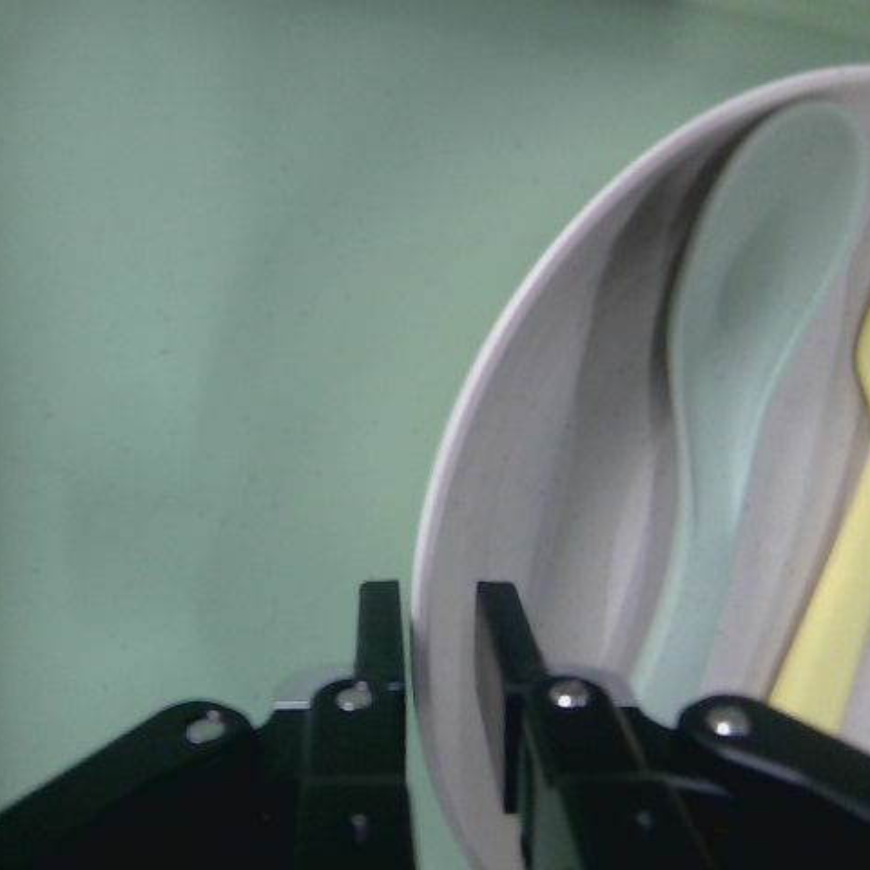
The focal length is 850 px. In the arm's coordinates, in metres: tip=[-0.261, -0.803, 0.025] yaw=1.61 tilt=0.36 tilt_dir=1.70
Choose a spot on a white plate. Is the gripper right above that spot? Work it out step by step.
White plate: pixel (553, 481)
Spot straight below the gripper: (442, 637)
Offset right in the image ≈ 0.026 m
Offset up in the image ≈ 0.027 m
Image right, in the arm's axes = (cos(yaw), sin(yaw)) = (cos(1.61), sin(1.61)) = (-0.039, 0.999)
Image up, in the arm's axes = (-sin(yaw), cos(yaw)) = (-0.999, -0.039)
Move = offset right × image right + offset up × image up = 0.026 × (-0.039, 0.999) + 0.027 × (-0.999, -0.039) = (-0.028, 0.025) m
Goal = tip + move = (-0.261, -0.803) + (-0.028, 0.025) = (-0.289, -0.778) m
Length of the move = √((-0.028)² + 0.025²) = 0.038 m
Lined up (within 0.02 m)? 0.038 ≥ 0.02, so no
